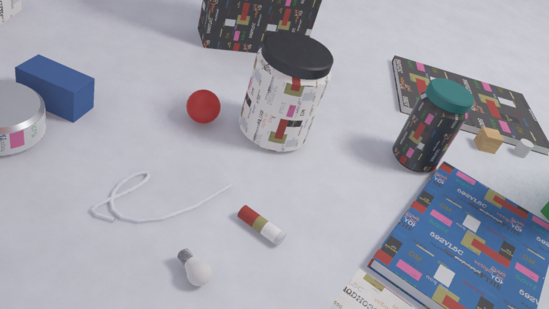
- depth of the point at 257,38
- Approximately 73.9 centimeters.
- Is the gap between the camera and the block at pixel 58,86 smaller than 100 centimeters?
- Yes.
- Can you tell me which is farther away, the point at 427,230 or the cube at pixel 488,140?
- The cube at pixel 488,140.
